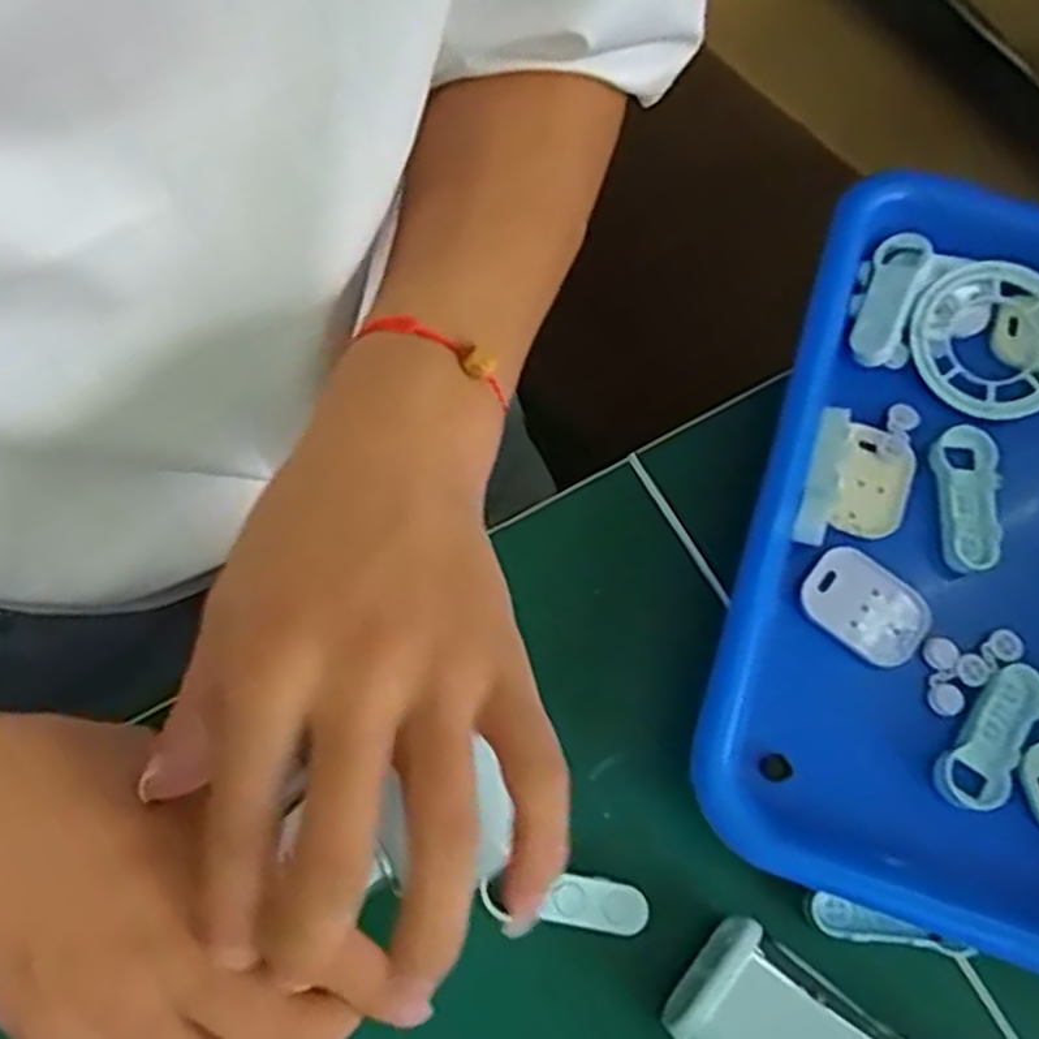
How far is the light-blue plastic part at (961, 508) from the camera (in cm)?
31.5
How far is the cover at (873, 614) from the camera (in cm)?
30.6
